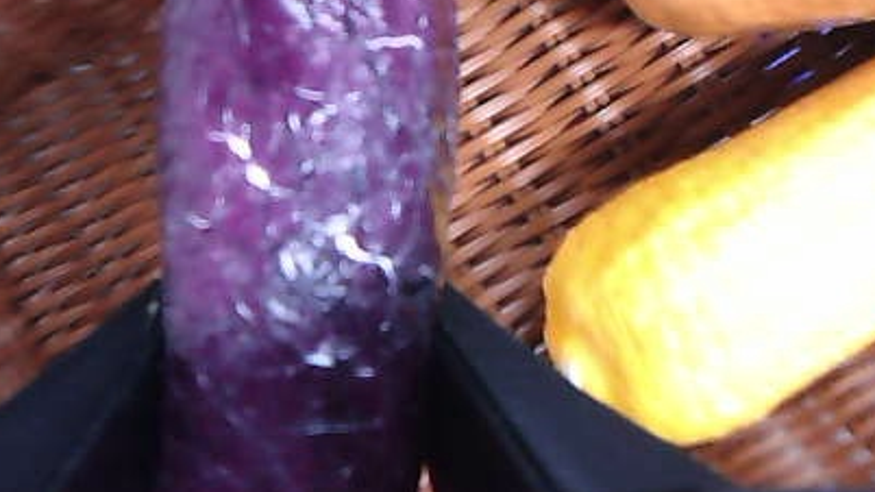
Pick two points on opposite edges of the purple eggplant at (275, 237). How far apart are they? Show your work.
Physical span ~ 2.8 cm
Edges: (164, 235), (440, 240)
Apparent span = sqrt((440 - 164)**2 + (240 - 235)**2) = 276 px
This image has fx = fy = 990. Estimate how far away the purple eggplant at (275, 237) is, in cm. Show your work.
Depth = focal length * physical span / apparent span = 990 * 2.8 / 276 = 10.0 cm
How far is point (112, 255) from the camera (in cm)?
22.9
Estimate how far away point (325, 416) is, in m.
0.095
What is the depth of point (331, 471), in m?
0.096
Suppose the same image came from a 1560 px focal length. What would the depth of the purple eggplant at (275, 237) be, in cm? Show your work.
Depth = focal length * physical span / apparent span = 1560 * 2.8 / 276 = 15.8 cm
